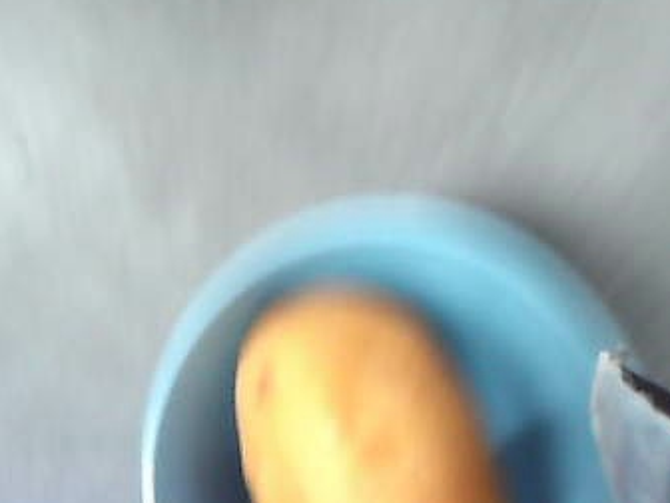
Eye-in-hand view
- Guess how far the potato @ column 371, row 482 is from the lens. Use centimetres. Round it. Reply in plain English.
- I'd estimate 22 cm.
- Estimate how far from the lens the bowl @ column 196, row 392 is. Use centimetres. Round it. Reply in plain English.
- That's 24 cm.
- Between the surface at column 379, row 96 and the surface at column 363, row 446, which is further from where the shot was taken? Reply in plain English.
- The surface at column 379, row 96 is farther.
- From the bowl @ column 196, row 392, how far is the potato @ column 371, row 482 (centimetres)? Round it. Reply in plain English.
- They're about 5 cm apart.
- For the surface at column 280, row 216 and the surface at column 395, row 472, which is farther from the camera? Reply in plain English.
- The more distant is the surface at column 280, row 216.
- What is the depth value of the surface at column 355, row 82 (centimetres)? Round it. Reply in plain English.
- I'd estimate 29 cm.
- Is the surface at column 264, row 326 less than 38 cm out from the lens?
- yes
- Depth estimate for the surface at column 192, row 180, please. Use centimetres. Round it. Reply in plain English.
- 30 cm, roughly.
